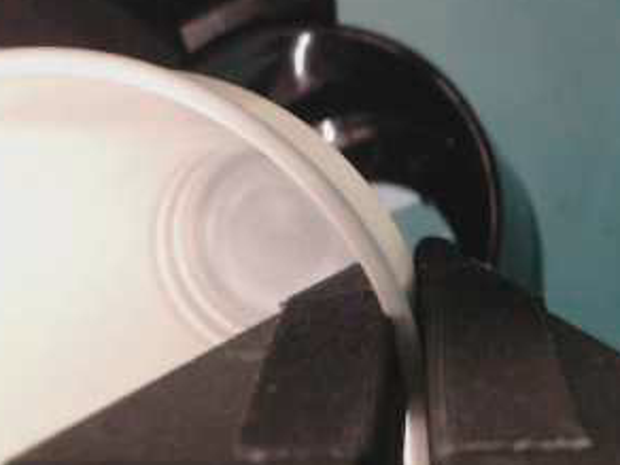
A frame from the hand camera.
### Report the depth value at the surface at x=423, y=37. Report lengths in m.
It's about 0.368m away.

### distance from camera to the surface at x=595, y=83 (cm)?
Depth: 35.6cm.

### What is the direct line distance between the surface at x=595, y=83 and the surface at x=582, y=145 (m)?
About 0.017m, straight-line.

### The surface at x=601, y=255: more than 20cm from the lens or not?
yes

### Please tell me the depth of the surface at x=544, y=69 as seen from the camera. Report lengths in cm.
Depth: 36.0cm.

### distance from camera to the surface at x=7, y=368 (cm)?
It's roughly 18.0cm from the lens.

